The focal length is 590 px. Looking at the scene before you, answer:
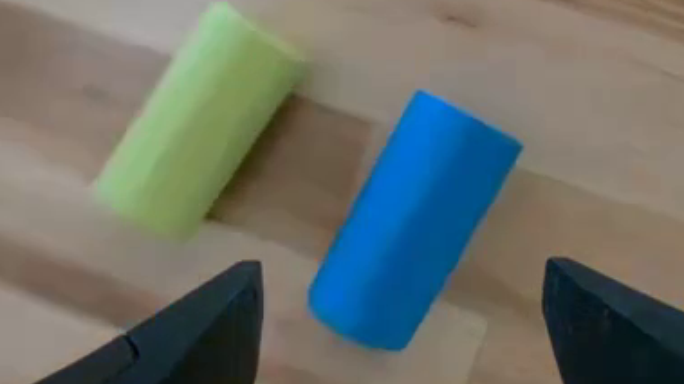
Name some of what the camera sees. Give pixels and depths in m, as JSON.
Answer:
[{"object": "light green cylinder", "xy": [199, 119], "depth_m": 0.150}, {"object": "blue cylinder", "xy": [410, 219], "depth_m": 0.143}]

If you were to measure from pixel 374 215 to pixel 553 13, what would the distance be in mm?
72

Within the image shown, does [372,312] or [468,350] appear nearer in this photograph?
[372,312]

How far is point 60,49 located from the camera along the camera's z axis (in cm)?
17.7

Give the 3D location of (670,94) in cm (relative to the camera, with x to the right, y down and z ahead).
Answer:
(8.6, -2.6, 15.1)

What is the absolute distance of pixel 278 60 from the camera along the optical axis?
15.0 cm

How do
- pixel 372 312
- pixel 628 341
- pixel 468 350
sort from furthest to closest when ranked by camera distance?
pixel 468 350, pixel 372 312, pixel 628 341

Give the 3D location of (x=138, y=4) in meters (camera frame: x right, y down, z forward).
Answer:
(-0.059, -0.055, 0.171)

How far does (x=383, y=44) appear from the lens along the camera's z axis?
16.1cm

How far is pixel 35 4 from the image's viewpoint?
0.577 ft

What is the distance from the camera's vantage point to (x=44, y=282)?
189 mm

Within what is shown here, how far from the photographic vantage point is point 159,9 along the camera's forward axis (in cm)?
17.0

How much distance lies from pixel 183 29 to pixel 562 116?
10.9 centimetres

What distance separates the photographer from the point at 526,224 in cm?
16.1

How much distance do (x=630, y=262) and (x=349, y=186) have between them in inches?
3.16

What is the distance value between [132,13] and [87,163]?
4.7 cm

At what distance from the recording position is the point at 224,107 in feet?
0.492

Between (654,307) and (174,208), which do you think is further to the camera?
(174,208)
